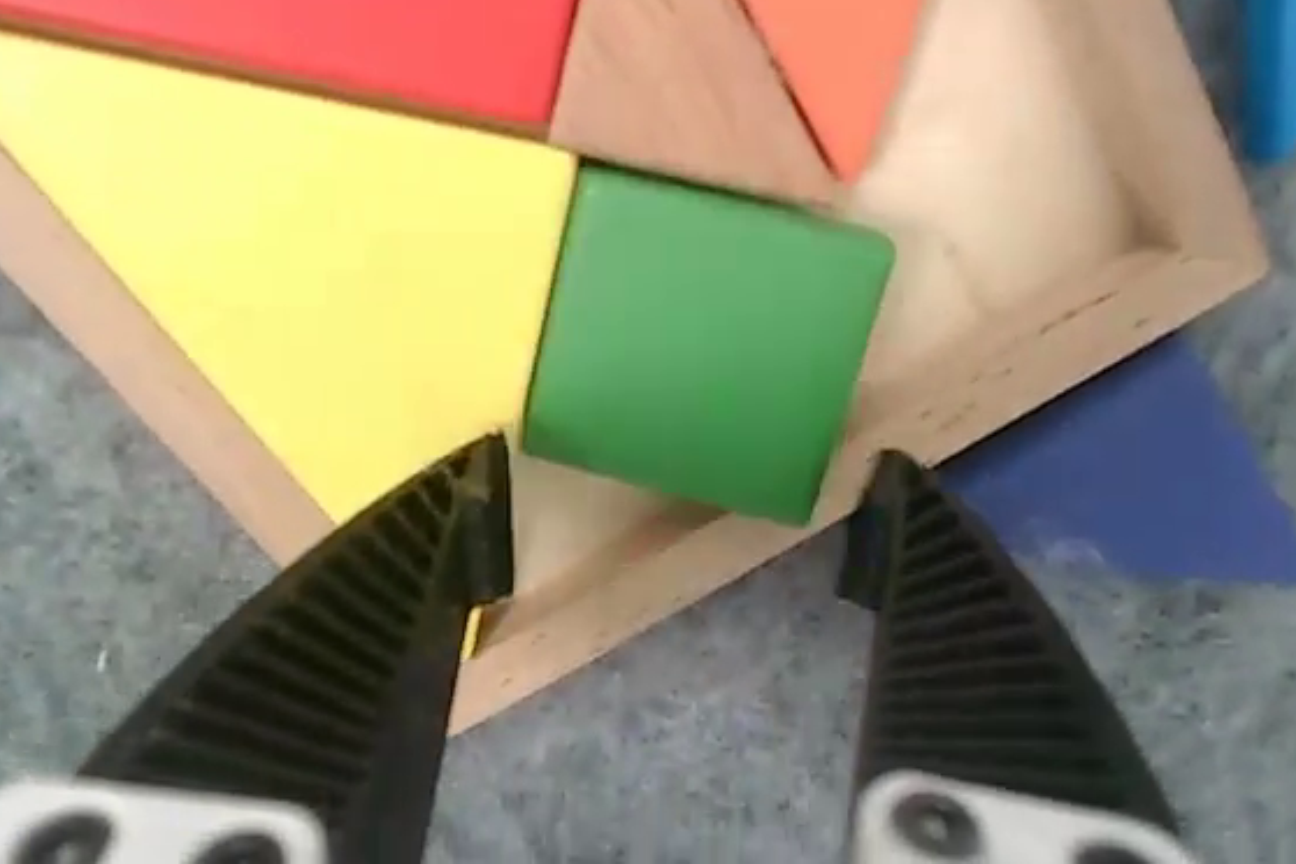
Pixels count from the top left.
Edge to edge, the green square spans 3.7 cm.
Along the camera's viewing axis, the green square is 12.3 cm out.
